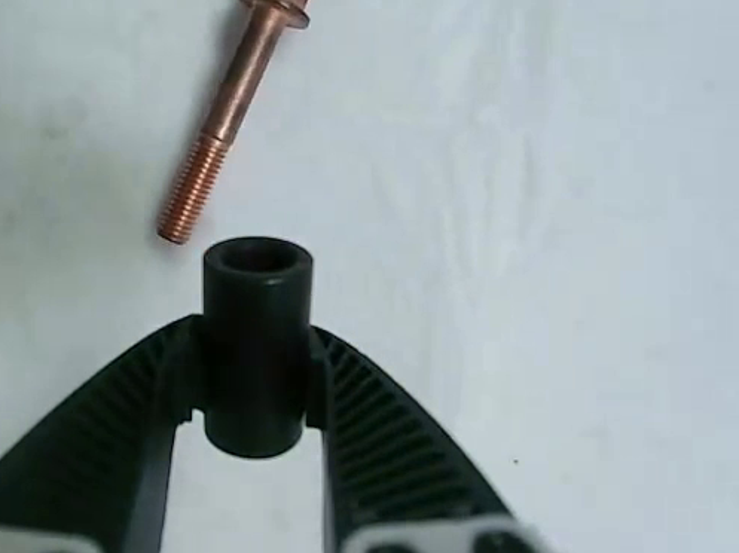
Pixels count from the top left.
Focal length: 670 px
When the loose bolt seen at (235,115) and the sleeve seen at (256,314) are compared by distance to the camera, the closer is the sleeve.
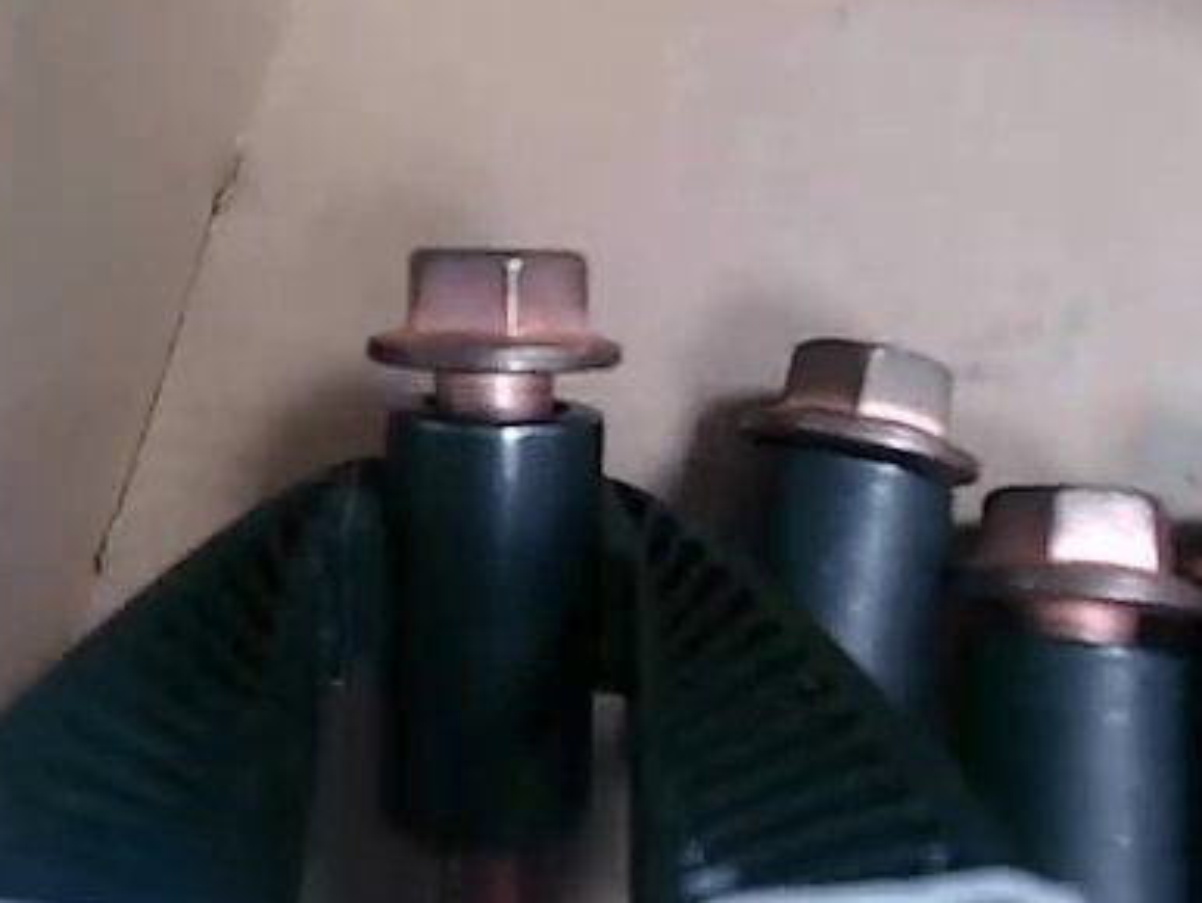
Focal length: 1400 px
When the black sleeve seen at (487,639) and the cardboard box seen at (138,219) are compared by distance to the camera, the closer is the black sleeve.
